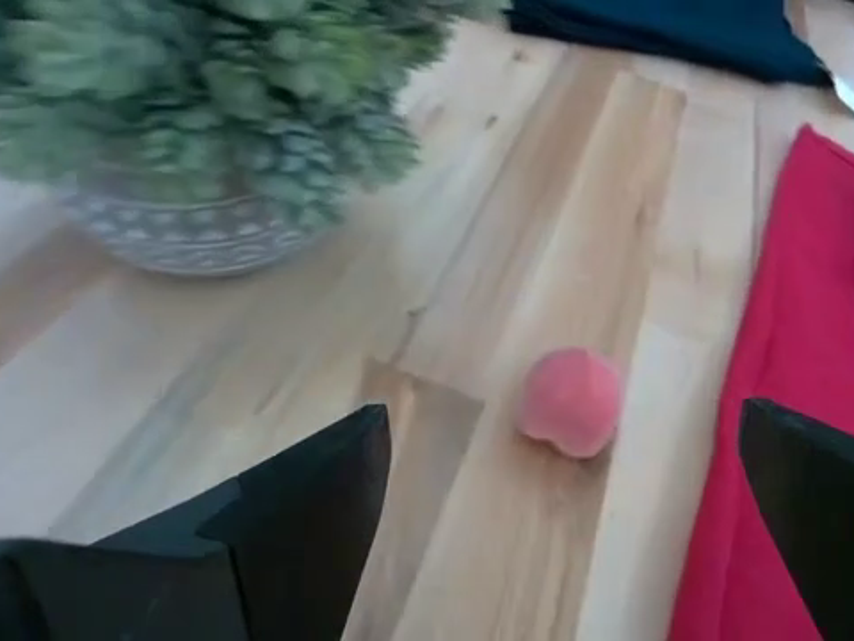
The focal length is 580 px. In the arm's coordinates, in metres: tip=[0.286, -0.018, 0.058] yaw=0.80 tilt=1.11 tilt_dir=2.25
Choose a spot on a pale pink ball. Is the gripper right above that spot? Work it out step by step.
Pale pink ball: pixel (572, 385)
Spot straight below the gripper: (490, 552)
Offset right in the image ~ 0.018 m
Offset up in the image ~ 0.041 m
Image right, in the arm's axes = (cos(yaw), sin(yaw)) = (cos(0.80), sin(0.80)) = (0.697, 0.717)
Image up, in the arm's axes = (-sin(yaw), cos(yaw)) = (-0.717, 0.697)
Move = offset right * image right + offset up * image up = 0.018 * (0.697, 0.717) + 0.041 * (-0.717, 0.697) = (-0.017, 0.041) m
New position = tip + move = (0.286, -0.018) + (-0.017, 0.041) = (0.269, 0.023) m
Distance to move = sqrt((-0.017)**2 + 0.041**2) = 0.044 m
Lined up (within 0.02 m)? 0.044 >= 0.02, so no
